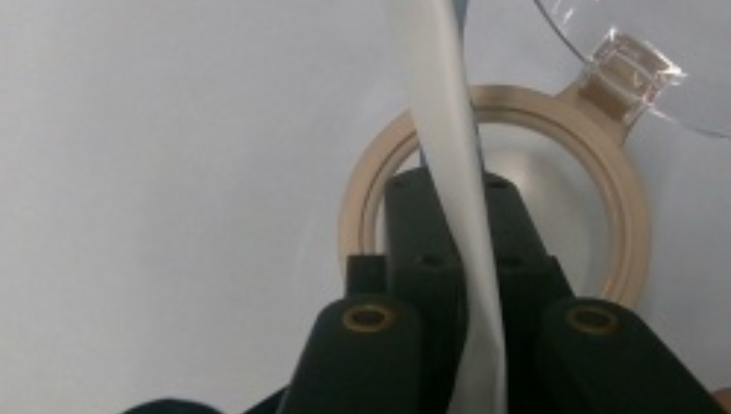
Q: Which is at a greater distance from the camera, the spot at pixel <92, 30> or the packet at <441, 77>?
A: The spot at pixel <92, 30>
